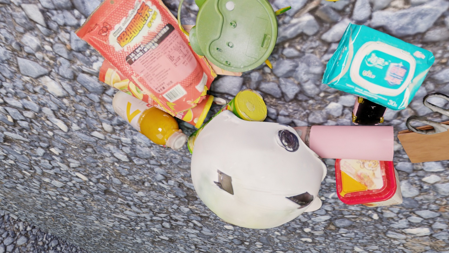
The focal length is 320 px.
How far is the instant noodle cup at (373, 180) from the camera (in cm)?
67.6
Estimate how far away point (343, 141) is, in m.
0.592
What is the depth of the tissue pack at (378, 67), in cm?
46.5
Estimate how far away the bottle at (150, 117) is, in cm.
66.3
